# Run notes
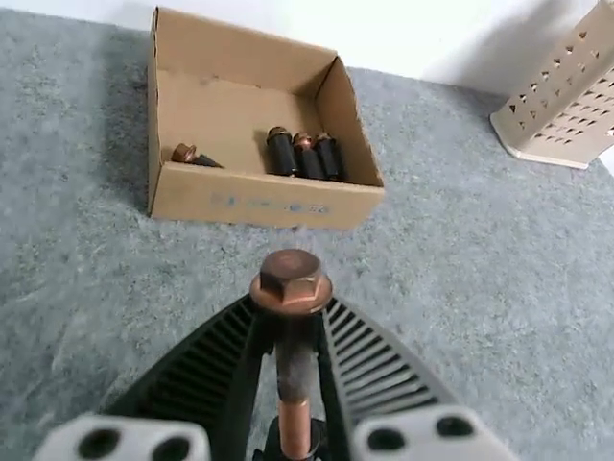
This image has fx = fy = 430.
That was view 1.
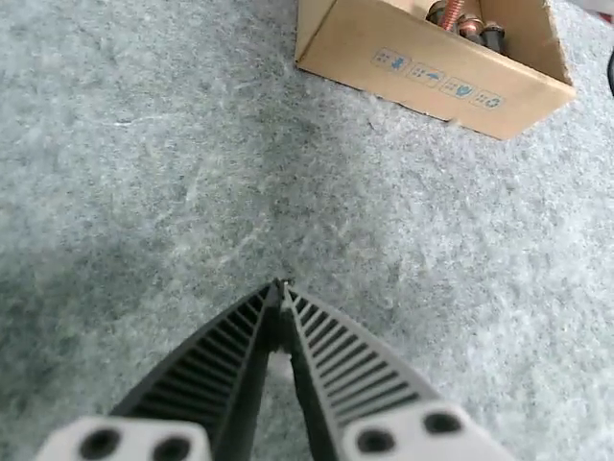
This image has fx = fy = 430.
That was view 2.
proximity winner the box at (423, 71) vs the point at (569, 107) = the box at (423, 71)
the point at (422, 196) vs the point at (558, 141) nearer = the point at (422, 196)
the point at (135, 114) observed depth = 19 cm
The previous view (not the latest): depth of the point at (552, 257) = 42 cm
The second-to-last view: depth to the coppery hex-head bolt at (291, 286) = 11 cm
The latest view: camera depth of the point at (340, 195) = 22 cm
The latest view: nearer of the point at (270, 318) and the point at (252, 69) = the point at (270, 318)
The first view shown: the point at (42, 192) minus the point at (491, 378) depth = -5 cm
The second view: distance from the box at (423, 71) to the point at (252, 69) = 9 cm
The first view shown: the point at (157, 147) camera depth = 26 cm
